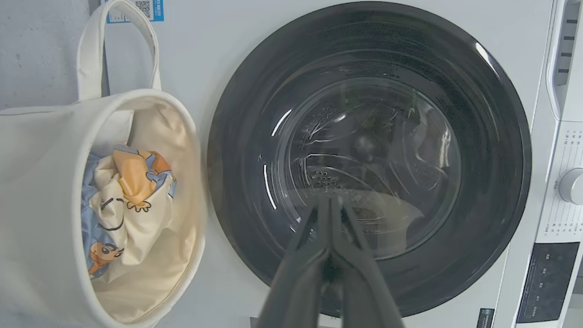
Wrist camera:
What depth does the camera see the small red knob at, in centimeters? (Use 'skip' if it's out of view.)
skip
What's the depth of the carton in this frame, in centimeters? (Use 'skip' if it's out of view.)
skip
Where in the image can you see a white knob? (Use 'skip' if it's out of view.)
(x=577, y=186)
